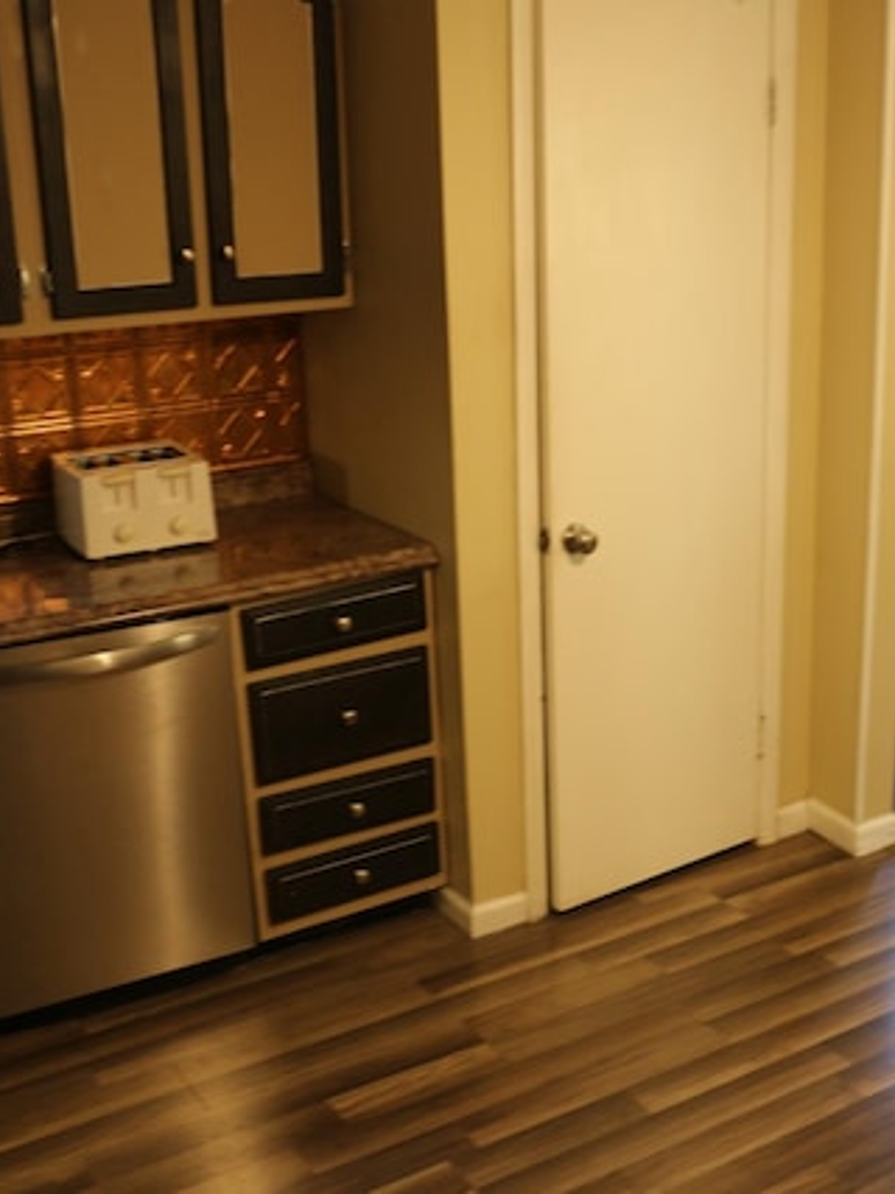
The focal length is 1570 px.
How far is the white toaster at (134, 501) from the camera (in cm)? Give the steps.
Endpoints: (55, 509), (213, 489)
Actual size ≈ 33.7 cm
Size in pixels = √((213 − 55)² + (509 − 489)²) = 159 px
Distance from the camera = focal length × actual size / size in pixels = 1570 × 33.7 / 159 = 332.8 cm
